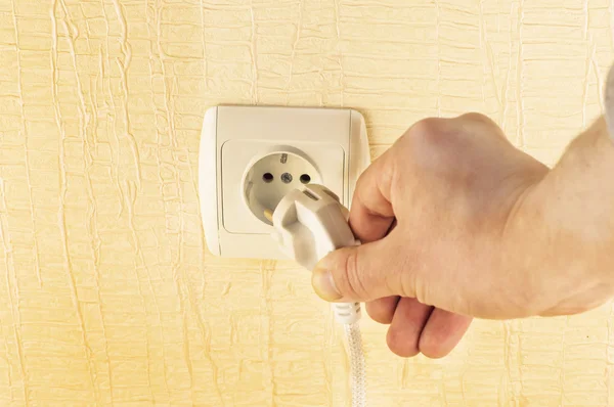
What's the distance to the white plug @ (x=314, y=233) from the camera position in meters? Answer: The camera is separated from the white plug @ (x=314, y=233) by 0.455 metres.
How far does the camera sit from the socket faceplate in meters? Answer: Measured from the camera, the socket faceplate is 0.497 metres away.
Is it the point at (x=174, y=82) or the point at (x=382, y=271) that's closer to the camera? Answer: Of the point at (x=174, y=82) and the point at (x=382, y=271), nearest the camera position is the point at (x=382, y=271).
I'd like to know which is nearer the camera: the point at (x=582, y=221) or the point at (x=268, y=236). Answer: Between the point at (x=582, y=221) and the point at (x=268, y=236), the one more in the foreground is the point at (x=582, y=221).
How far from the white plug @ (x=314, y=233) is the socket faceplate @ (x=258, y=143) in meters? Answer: The direct distance between the socket faceplate @ (x=258, y=143) and the white plug @ (x=314, y=233) works out to 0.066 metres.
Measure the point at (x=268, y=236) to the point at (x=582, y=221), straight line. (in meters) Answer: The point at (x=268, y=236) and the point at (x=582, y=221) sit about 0.205 metres from each other.
